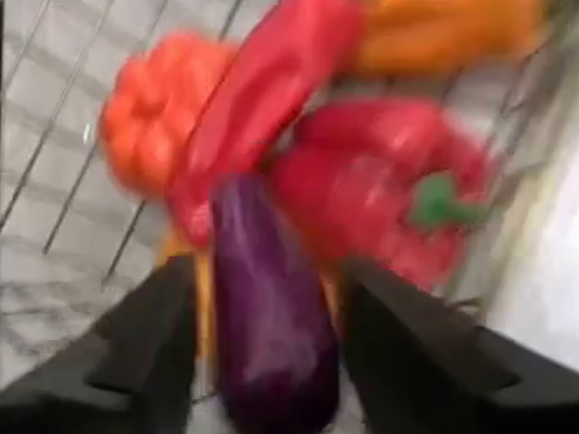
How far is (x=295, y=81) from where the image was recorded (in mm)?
217

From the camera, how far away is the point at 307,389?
93 millimetres

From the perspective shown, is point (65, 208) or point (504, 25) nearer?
point (504, 25)

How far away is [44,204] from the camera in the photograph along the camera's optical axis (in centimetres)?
33.8

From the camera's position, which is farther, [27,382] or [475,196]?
[475,196]

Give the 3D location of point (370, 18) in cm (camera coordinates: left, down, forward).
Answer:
(-3.5, -8.8, 25.2)

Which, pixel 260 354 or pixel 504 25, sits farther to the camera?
pixel 504 25

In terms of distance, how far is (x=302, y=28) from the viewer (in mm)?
221

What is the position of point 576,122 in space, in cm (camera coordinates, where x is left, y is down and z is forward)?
(-11.4, -3.8, 24.3)

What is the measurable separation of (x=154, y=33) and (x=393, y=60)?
0.17 metres

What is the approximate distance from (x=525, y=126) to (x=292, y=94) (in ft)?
0.34

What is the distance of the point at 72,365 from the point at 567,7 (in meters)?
0.26

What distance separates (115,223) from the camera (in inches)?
12.31

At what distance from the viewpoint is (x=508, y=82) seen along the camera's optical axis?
256 mm

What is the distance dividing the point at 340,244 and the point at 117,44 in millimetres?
238

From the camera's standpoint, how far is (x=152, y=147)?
244mm

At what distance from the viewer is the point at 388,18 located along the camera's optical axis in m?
0.25
